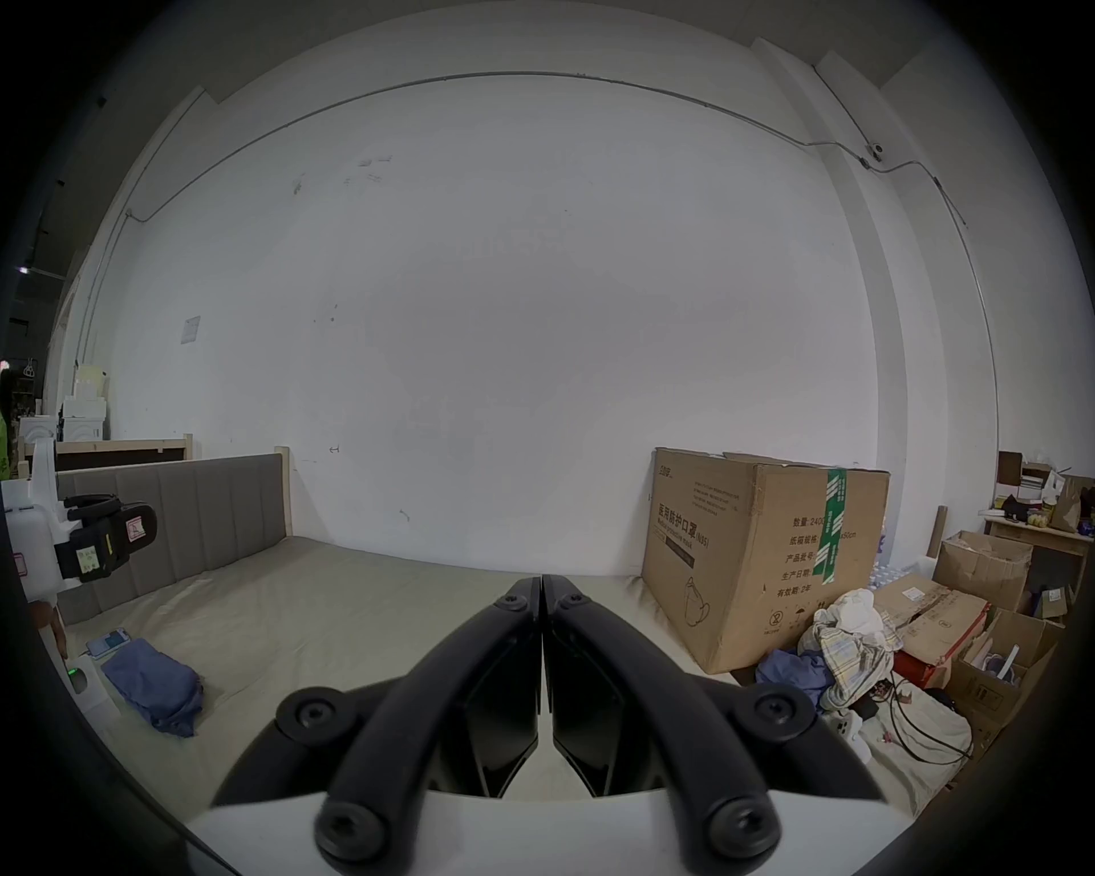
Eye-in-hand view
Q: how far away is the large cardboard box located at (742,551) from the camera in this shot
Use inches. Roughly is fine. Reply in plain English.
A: Measured from the camera, the large cardboard box located at (742,551) is 22 inches away.
